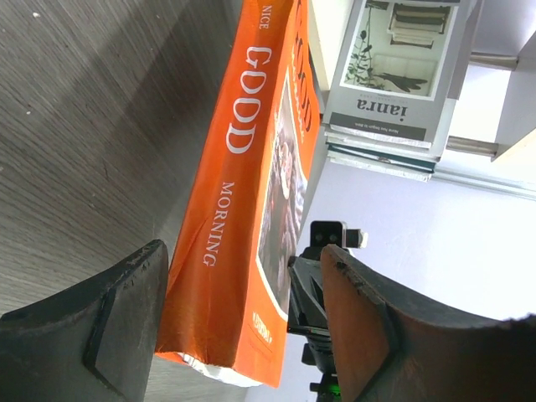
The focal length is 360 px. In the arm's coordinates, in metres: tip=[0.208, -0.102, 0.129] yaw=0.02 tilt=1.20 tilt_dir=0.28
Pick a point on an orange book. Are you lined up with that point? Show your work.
Orange book: at (225, 314)
Spot straight below the gripper: (242, 246)
Offset right in the picture ≈ -0.026 m
Offset up in the picture ≈ -0.010 m
Picture right, in the arm's axes = (cos(yaw), sin(yaw)) = (cos(0.02), sin(0.02)) = (1.000, 0.020)
Picture up, in the arm's axes = (-sin(yaw), cos(yaw)) = (-0.020, 1.000)
Move = offset right * picture right + offset up * picture up = -0.026 * (1.000, 0.020) + (-0.010) * (-0.020, 1.000) = (-0.026, -0.011) m
Goal = tip + move = (0.208, -0.102) + (-0.026, -0.011) = (0.182, -0.113) m
Distance to move = sqrt((-0.026)^2 + (-0.011)^2) = 0.028 m
Lined up (within 0.02 m)? 0.028 >= 0.02, so no
